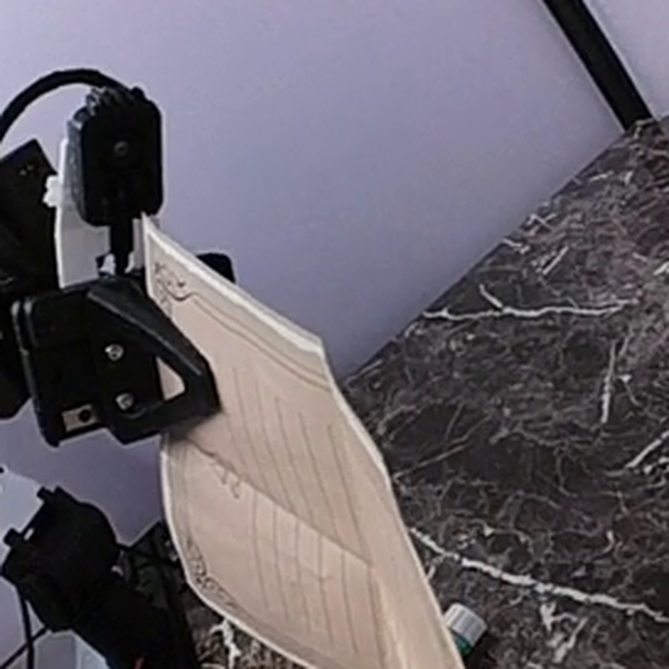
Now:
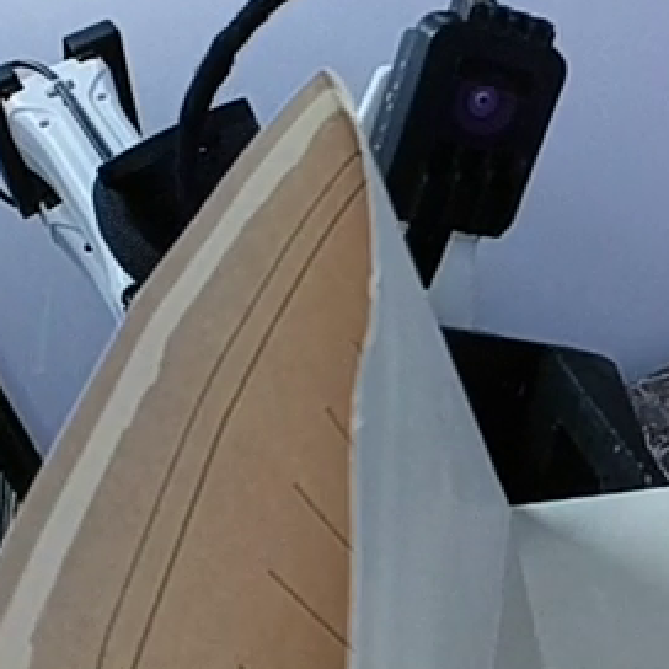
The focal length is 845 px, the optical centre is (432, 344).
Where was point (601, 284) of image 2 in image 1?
[292, 312]
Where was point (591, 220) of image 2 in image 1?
[267, 263]
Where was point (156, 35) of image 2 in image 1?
out of view
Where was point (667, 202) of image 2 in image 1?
[327, 228]
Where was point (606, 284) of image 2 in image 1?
[296, 311]
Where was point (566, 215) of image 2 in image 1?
[245, 265]
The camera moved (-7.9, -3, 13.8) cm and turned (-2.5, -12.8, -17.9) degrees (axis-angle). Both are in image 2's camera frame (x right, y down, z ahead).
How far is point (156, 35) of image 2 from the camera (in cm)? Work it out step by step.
Same point in image 1: out of view, so can't triangulate
Estimated depth ≈ 63.1 cm
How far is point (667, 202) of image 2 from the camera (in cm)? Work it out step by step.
Same point in image 1: (327, 228)
Lens distortion: too large to triangulate
Estimated depth ≈ 72.1 cm
